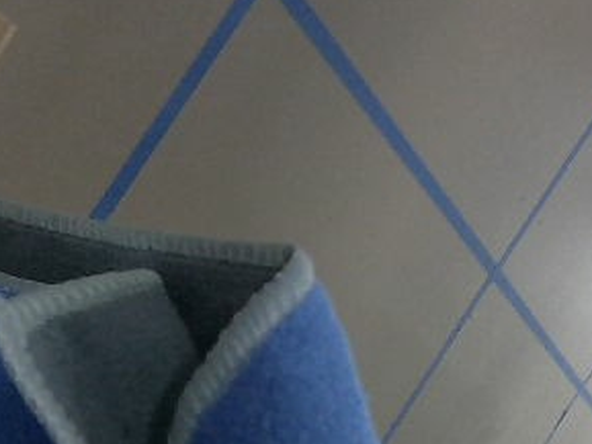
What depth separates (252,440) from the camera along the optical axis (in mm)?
130

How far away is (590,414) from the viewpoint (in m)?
1.149

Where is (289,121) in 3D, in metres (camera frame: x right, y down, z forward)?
(-0.003, -0.048, 0.468)

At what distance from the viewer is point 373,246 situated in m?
0.581

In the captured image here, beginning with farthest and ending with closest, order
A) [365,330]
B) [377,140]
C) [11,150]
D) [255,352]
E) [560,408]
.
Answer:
[560,408] → [365,330] → [377,140] → [11,150] → [255,352]

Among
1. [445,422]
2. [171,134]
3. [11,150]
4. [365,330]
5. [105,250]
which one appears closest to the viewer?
[105,250]

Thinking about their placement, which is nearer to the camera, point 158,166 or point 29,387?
point 29,387

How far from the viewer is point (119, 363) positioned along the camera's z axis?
0.147 metres

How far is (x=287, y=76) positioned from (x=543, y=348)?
54.6 cm

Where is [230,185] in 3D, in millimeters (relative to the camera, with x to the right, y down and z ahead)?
(-31, -17, 455)

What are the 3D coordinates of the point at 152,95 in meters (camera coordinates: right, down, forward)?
(-0.058, -0.051, 0.393)

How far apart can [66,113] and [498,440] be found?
0.687m

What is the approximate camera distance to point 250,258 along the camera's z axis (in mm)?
157

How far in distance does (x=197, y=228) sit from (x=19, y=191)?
0.106 m

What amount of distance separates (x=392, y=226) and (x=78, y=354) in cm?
45.4

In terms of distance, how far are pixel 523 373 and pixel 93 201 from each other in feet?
1.973

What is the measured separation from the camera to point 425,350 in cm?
70.5

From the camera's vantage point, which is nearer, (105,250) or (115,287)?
(115,287)

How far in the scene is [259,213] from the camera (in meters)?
0.481

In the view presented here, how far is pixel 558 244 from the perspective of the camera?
81.1cm

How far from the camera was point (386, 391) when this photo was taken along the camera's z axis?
0.685m

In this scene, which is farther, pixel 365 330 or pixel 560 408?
pixel 560 408

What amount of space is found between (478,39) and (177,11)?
239mm
